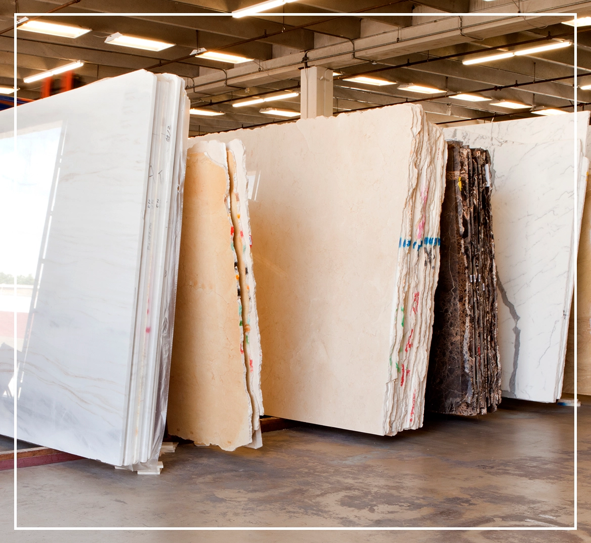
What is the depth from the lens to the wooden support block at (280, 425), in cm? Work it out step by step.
Edges: (260, 428), (296, 422)
Real size parallel to the image plane ≈ 23.6 cm
Apparent size = √((296 − 260)² + (428 − 422)²) = 36 px
Focal length ≈ 690 px
Depth = focal length × real size / apparent size = 690 × 23.6 / 36 = 452.3 cm
